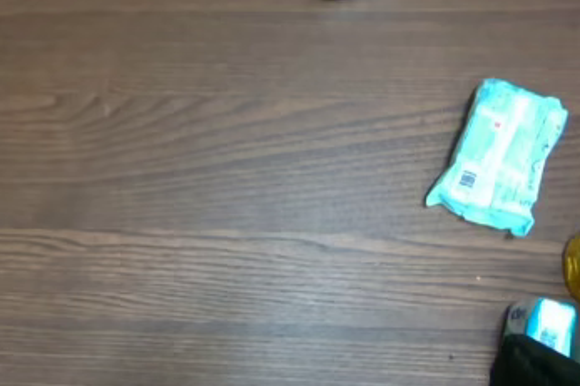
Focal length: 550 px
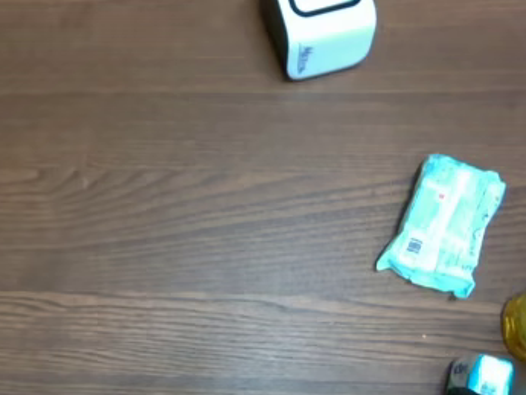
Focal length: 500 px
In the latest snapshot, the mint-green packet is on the right.
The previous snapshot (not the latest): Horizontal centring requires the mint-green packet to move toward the left.
